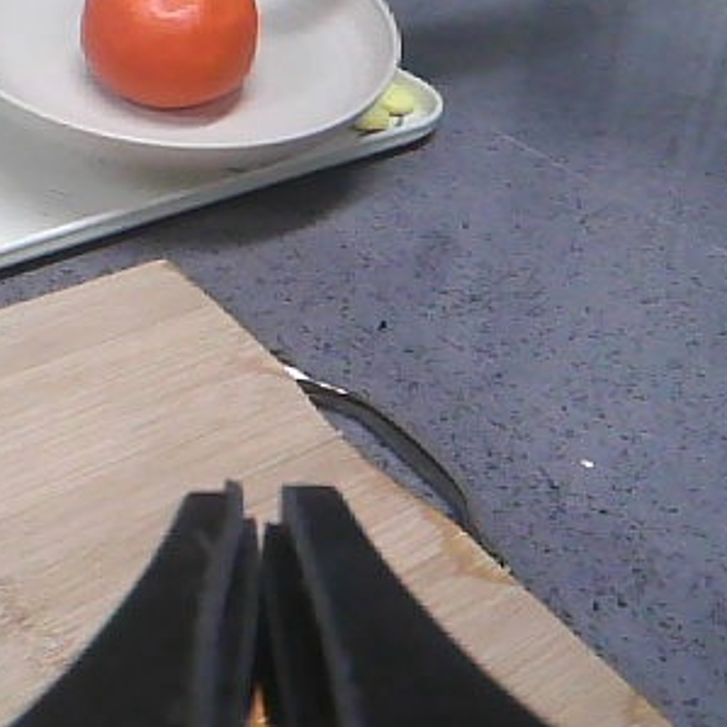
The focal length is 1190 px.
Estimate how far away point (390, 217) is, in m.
0.505
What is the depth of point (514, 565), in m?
0.347
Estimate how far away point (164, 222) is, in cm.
49.2
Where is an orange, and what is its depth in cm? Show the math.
Location: (168, 23)
Endpoints: (81, 24), (256, 24)
Size in pixels = 256 - 81 = 175 px
Actual size: about 7.2 cm
Depth = focal length * actual size / size in pixels = 1190 * 7.2 / 175 = 49.0 cm
